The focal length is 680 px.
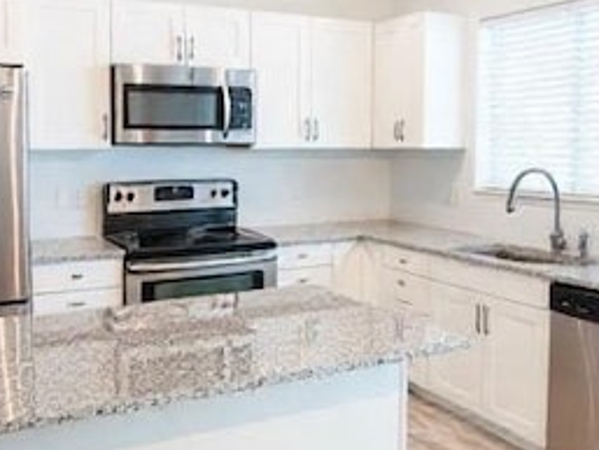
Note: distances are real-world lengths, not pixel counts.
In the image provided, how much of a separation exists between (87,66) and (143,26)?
383mm

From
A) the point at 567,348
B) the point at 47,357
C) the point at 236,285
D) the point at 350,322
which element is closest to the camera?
the point at 47,357

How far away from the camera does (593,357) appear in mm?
2910

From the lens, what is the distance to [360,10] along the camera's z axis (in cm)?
476

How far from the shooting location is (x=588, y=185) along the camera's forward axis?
3575 mm

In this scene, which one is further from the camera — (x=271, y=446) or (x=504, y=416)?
(x=504, y=416)

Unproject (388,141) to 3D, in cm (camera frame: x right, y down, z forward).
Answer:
(58, -56, 440)

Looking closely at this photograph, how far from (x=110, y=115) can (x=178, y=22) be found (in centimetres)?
66

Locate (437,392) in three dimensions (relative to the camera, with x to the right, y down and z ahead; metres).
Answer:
(0.76, 0.91, 3.89)

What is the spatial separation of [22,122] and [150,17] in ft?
3.28

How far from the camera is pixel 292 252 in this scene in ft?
13.2

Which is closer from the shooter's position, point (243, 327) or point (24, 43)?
point (243, 327)

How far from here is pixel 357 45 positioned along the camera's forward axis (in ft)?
14.4

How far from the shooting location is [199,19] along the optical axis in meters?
3.83

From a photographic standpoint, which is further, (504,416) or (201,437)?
(504,416)

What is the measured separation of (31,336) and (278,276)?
2.11 m

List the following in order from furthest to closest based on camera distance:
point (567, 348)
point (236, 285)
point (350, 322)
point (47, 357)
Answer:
point (236, 285), point (567, 348), point (350, 322), point (47, 357)

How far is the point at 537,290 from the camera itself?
124 inches

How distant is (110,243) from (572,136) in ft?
8.55

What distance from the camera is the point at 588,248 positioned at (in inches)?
138

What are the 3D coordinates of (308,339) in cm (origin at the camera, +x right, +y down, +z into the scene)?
(3, 31, 198)

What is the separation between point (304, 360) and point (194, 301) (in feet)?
2.37

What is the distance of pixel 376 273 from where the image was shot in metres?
4.20
